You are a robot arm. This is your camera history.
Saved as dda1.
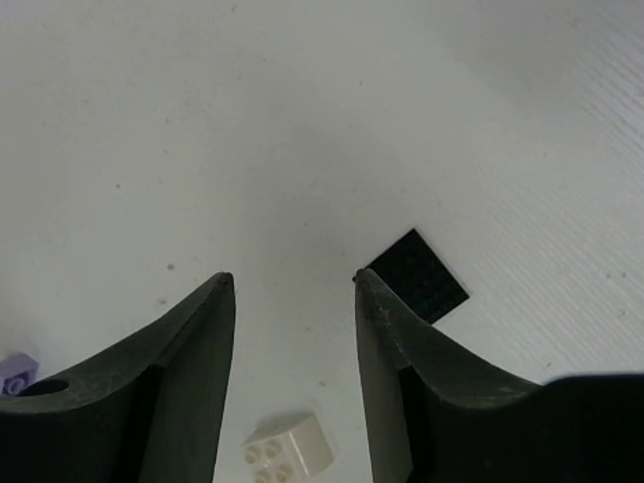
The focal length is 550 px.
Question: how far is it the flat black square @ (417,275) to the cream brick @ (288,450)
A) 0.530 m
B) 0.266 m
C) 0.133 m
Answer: C

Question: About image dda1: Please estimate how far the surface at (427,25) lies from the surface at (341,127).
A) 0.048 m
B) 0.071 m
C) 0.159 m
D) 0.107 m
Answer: B

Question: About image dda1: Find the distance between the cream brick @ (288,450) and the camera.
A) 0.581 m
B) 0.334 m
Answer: B

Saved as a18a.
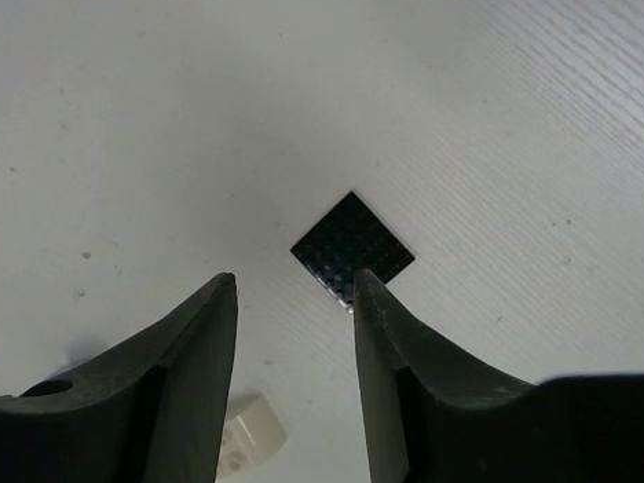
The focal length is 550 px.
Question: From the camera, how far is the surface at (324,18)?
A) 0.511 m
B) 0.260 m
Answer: B

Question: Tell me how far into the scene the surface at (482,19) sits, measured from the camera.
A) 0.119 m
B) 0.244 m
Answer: B

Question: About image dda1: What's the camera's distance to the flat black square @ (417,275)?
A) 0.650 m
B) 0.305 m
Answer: B

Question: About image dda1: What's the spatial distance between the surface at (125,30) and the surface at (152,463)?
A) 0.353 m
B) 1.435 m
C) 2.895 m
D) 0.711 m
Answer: A

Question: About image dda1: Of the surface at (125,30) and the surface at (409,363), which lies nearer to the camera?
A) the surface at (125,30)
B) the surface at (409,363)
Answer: B

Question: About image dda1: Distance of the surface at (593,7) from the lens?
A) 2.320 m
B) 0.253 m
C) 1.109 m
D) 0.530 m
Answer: B

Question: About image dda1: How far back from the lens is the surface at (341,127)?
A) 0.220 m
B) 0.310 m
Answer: B

